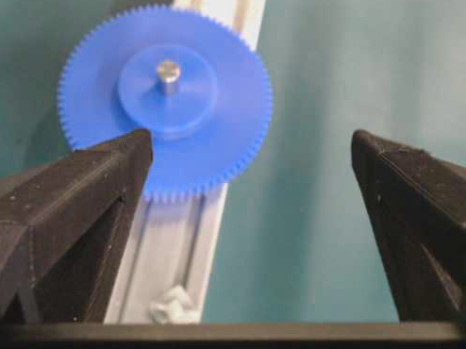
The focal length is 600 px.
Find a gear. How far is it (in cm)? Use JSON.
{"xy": [164, 70], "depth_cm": 33.4}
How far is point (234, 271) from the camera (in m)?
0.36
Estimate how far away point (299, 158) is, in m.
0.40
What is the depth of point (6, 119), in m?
0.38
